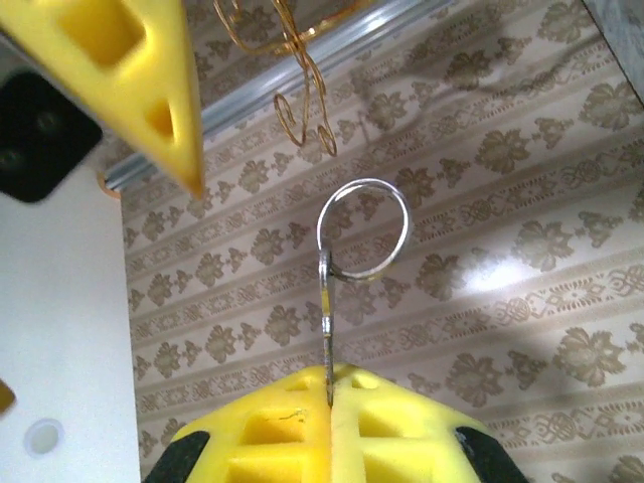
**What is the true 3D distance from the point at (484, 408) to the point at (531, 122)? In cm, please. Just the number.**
39

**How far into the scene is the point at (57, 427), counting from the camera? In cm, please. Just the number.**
150

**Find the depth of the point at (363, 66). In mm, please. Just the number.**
674

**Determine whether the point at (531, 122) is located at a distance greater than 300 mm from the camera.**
Yep.

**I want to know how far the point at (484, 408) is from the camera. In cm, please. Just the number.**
50

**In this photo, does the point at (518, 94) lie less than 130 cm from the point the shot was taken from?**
Yep.

